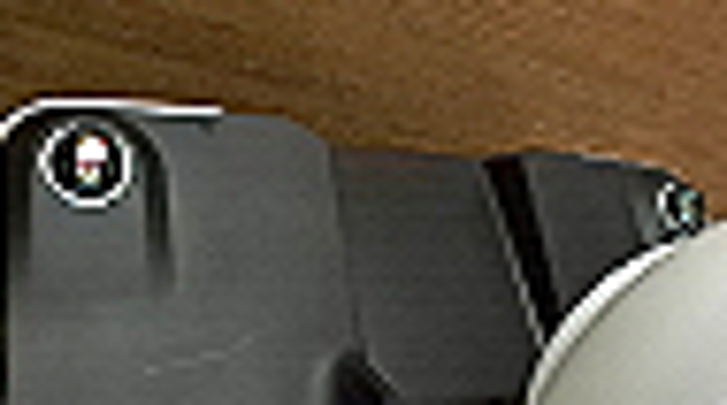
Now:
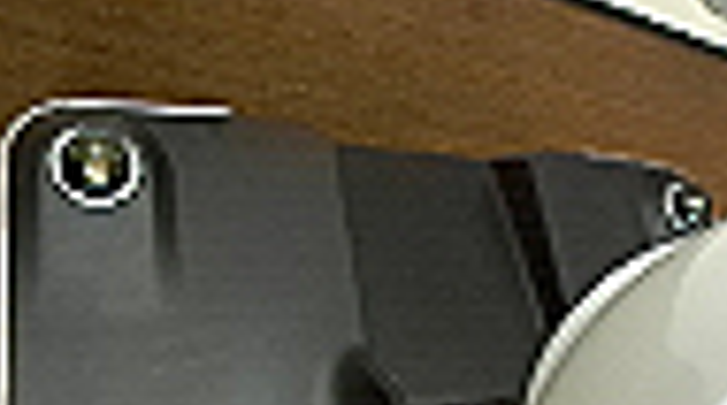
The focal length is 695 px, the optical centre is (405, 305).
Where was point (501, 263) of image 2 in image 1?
[493, 263]
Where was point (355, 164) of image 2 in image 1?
[348, 164]
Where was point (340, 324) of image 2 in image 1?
[334, 324]
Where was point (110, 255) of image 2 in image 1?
[103, 255]
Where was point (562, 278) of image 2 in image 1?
[555, 278]
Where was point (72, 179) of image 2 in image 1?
[64, 179]
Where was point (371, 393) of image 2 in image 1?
[363, 393]
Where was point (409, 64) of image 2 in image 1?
[402, 63]
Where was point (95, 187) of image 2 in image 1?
[87, 187]
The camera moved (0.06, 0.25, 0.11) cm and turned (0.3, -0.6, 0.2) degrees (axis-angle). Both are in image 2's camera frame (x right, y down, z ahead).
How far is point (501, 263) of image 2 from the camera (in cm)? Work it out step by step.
In image 1: (493, 263)
Lens distortion: small
Without the rotation = (493, 263) rotated by (-0.3, 0.6, -0.2) degrees = (500, 266)
Shift in y = 266 - 263 = 3 px, too small to triangulate
Estimated depth ~ 62.9 cm
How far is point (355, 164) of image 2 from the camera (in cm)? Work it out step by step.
In image 1: (348, 164)
Lens distortion: small
Without the rotation = (348, 164) rotated by (-0.3, 0.6, -0.2) degrees = (355, 168)
Shift in y = 168 - 164 = 4 px, too small to triangulate
Estimated depth ~ 61.1 cm
